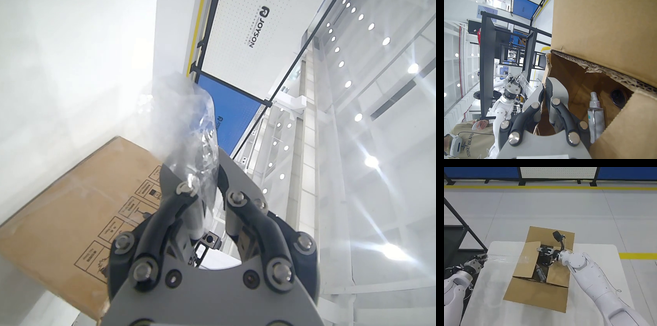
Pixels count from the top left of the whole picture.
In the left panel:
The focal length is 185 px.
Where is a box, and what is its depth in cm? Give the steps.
Pixel: (77, 215)
Opposite edges: (40, 283), (133, 143)
Apparent span = √((133 - 40)² + (283 - 143)²) = 168 px
Real span ≈ 23.0 cm
Distance = focal length · real span / apparent span = 185 · 23.0 / 168 = 25.3 cm
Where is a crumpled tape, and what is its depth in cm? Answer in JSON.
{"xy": [192, 146], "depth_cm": 10.9}
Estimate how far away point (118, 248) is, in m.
0.07
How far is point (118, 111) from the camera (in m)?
0.33
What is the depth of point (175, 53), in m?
1.84
